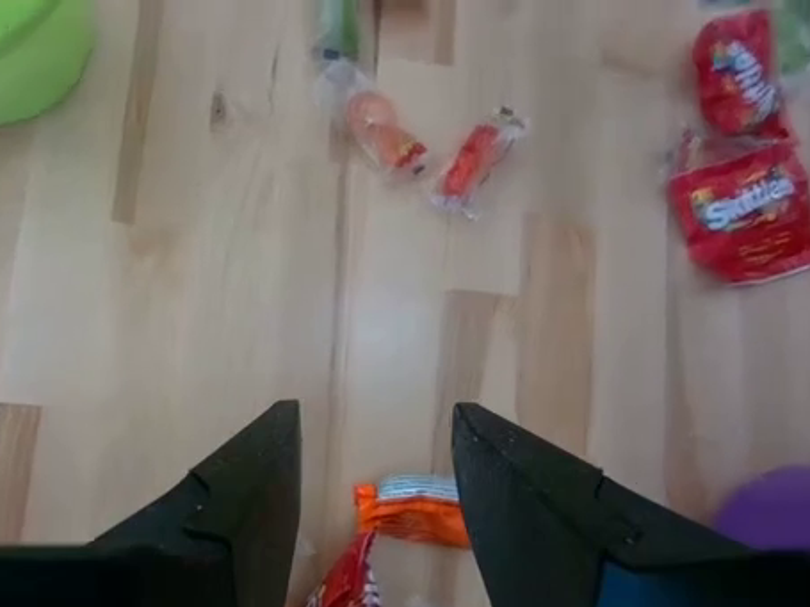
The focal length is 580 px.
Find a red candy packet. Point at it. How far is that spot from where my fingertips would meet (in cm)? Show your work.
Where the fingertips would meet: pixel (380, 426), depth ≈ 11.0 cm
Red candy packet: pixel (739, 196), depth ≈ 32.1 cm
Ahead = object depth - fingertip depth = 32.1 - 11.0 = 21.1 cm
Right of the fingertips ≈ 22.2 cm
Down from the fingertips ≈ -9.2 cm
Straight-line distance = √(ahead² + right² + down²) = √(21.1² + 22.2² + (-9.2)²) = 32.0 cm
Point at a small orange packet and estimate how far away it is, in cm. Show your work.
Pixel: (406, 506)
Edge pixels: (412, 476), (412, 540)
Apparent size = 540 - 476 = 64 px
Physical size ≈ 3.3 cm
Distance from the camera = focal length × physical size / apparent size = 580 × 3.3 / 64 = 29.9 cm
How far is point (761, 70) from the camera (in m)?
0.331
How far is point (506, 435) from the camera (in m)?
0.090
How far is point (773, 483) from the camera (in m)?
0.296
